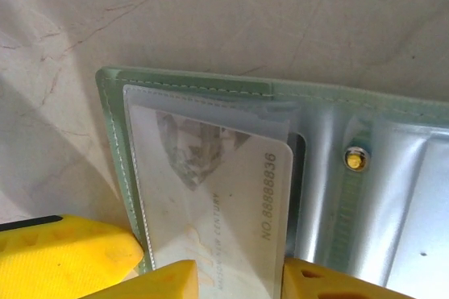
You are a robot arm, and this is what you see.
Operator: Identify the grey-white credit card and give its position relative to the camera as x, y, z in millimeters, using the axes x right, y down, z forward.
Robot: [-4, 12, 94]
